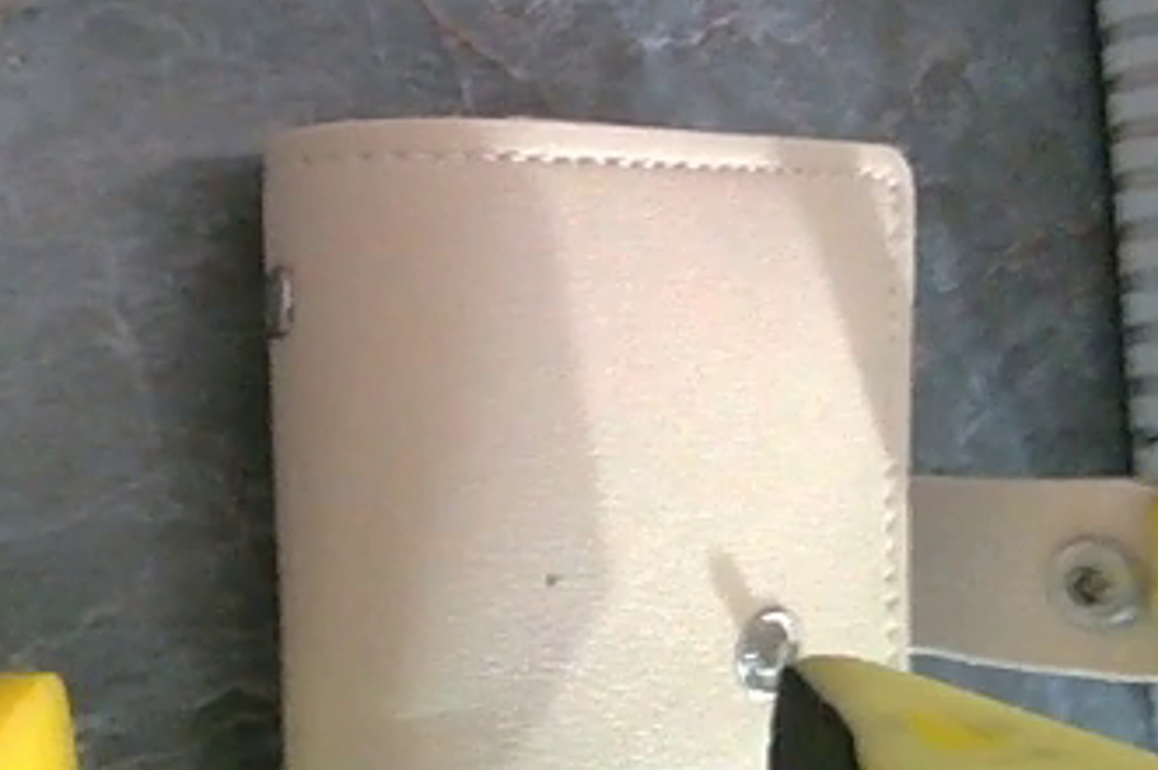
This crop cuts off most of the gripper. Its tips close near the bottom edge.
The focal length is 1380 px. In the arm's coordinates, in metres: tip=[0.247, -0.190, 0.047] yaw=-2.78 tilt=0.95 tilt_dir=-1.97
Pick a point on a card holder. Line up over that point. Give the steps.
Card holder: at (579, 540)
Going straight down, the gripper lands at: (132, 682)
Error right in the picture ≈ 0.029 m
Error up in the picture ≈ 0.012 m
Picture right, in the arm's axes = (cos(yaw), sin(yaw)) = (cos(-2.78), sin(-2.78)) = (-0.935, -0.354)
Picture up, in the arm's axes = (-sin(yaw), cos(yaw)) = (0.354, -0.935)
Move = error right * picture right + error up * picture up = 0.029 * (-0.935, -0.354) + 0.012 * (0.354, -0.935) = (-0.023, -0.021) m
New position = tip + move = (0.247, -0.190) + (-0.023, -0.021) = (0.224, -0.211) m
Distance to move = sqrt((-0.023)^2 + (-0.021)^2) = 0.031 m
Lined up before moving (within 0.02 m)? 0.031 >= 0.02, so no
